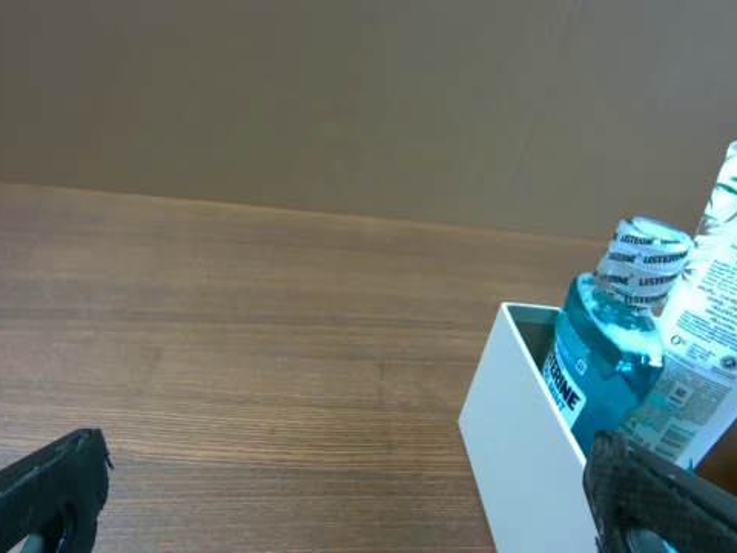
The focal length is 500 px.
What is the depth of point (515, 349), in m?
0.266
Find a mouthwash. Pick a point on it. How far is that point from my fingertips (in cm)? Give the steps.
Where the fingertips would meet: at (344, 455), depth ≈ 9.5 cm
Mouthwash: at (602, 367), depth ≈ 22.9 cm
Ahead = object depth − fingertip depth = 22.9 − 9.5 = 13.4 cm
Right of the fingertips ≈ 11.8 cm
Down from the fingertips ≈ 0.8 cm
Distance = √(ahead² + right² + down²) = √(13.4² + 11.8² + 0.8²) = 17.9 cm
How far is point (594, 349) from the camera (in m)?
0.232
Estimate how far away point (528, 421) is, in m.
0.242
